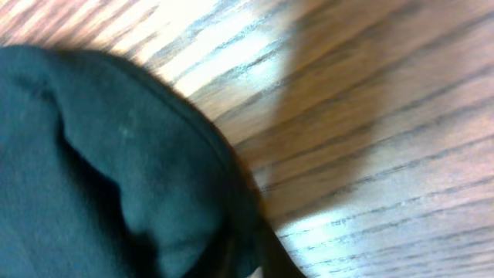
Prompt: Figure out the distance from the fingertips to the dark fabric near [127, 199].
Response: 4.6 centimetres

